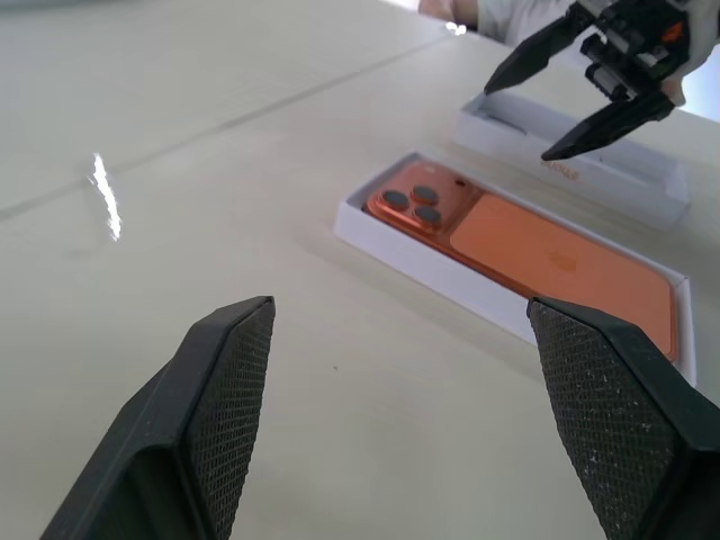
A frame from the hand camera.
1. Which one is more in the foreground, pixel (565, 26) or pixel (287, 228)?
pixel (287, 228)
2. what depth is pixel (638, 338) at
A rough figure will do.
around 73 mm
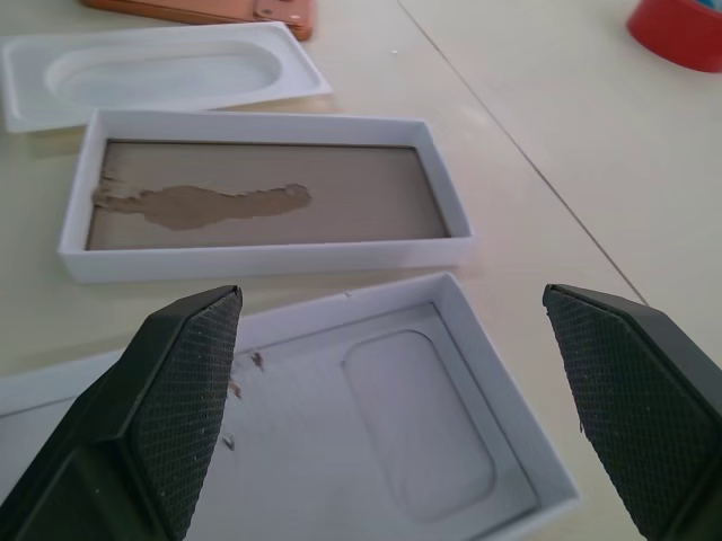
3. Which one is more in the foreground, pixel (68, 131) or pixel (114, 64)?
pixel (68, 131)
4. what depth is pixel (353, 294) at
A rough figure will do.
around 194 mm
